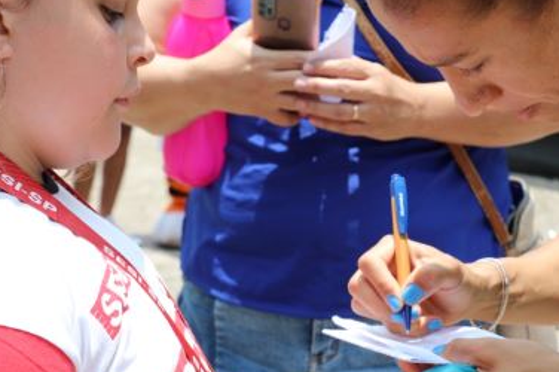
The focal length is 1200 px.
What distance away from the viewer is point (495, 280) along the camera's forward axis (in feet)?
6.63

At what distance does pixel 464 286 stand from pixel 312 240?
397 millimetres

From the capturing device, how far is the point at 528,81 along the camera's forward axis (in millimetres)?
1619

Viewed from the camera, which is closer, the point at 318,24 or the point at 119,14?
the point at 119,14

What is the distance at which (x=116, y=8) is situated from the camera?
1423 mm

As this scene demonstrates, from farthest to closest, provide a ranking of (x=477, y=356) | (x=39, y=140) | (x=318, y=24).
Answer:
(x=318, y=24), (x=477, y=356), (x=39, y=140)

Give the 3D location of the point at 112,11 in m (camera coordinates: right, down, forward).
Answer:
(-0.20, -0.20, 1.42)

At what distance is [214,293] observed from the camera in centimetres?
237

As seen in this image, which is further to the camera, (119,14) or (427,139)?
(427,139)

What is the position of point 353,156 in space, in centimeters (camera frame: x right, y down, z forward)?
(14, -5, 227)

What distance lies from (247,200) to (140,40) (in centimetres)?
89

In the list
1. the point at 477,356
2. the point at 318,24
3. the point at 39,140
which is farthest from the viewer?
the point at 318,24

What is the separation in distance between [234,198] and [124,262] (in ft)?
3.07

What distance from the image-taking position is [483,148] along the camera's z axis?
7.75 feet

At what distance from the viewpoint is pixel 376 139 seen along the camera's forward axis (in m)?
2.23

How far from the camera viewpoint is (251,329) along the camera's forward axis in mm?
2348

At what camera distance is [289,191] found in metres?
2.29

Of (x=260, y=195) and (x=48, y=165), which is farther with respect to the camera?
(x=260, y=195)

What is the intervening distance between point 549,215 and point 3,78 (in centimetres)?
501

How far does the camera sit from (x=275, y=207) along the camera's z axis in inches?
90.2

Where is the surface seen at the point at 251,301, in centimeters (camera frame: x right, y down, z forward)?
(-5, 22, 232)

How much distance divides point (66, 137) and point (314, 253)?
92cm

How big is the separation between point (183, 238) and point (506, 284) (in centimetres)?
82
